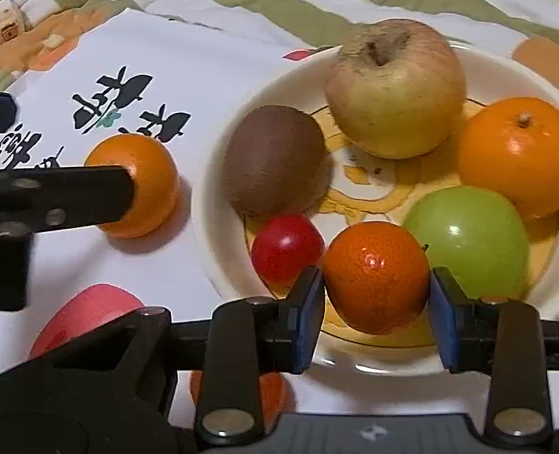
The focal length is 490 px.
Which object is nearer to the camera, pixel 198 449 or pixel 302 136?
pixel 198 449

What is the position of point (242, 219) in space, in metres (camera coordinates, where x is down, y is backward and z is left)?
(-0.004, -0.258, 0.019)

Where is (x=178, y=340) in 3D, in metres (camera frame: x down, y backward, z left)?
(0.023, -0.099, 0.021)

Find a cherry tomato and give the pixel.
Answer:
(288,248)

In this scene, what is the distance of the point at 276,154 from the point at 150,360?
0.549 feet

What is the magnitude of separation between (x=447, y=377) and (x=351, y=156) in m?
0.131

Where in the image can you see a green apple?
(468, 238)

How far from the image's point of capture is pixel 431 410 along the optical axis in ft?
0.629

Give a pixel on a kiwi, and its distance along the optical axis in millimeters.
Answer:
[275, 161], 238 millimeters

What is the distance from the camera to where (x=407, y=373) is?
171mm

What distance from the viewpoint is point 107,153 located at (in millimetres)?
260

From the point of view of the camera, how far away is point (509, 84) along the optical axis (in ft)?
0.811

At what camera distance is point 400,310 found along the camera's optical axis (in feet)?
0.436

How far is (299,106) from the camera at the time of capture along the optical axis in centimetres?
28.8

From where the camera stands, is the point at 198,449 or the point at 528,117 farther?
the point at 528,117

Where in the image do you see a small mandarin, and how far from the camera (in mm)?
[376,278], 132 mm

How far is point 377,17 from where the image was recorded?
0.663 meters

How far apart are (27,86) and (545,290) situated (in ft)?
1.451

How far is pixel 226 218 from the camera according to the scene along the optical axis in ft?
0.817

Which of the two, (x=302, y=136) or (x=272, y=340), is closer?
(x=272, y=340)

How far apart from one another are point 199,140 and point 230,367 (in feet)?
0.827
